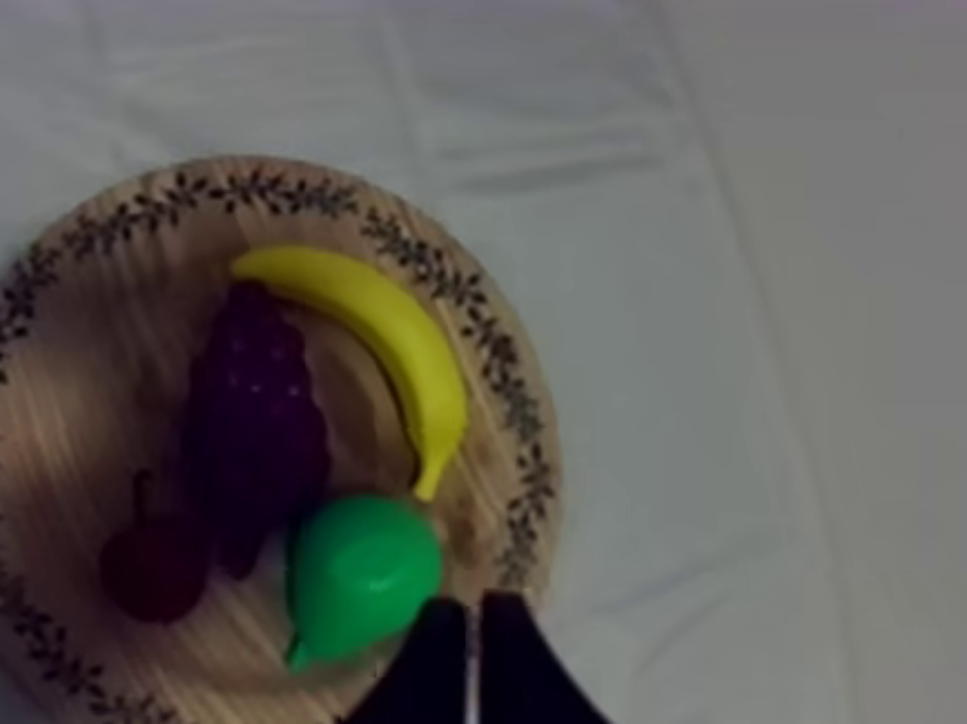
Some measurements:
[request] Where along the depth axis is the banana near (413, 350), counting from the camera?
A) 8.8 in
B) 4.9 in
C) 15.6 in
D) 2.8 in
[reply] C
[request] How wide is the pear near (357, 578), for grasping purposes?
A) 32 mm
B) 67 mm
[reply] B
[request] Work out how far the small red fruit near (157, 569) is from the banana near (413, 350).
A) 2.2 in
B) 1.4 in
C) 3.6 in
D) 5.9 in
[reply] D
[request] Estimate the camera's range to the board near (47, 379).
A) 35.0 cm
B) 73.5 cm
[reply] A
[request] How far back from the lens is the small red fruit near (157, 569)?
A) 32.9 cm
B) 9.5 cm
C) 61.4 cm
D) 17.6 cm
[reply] A
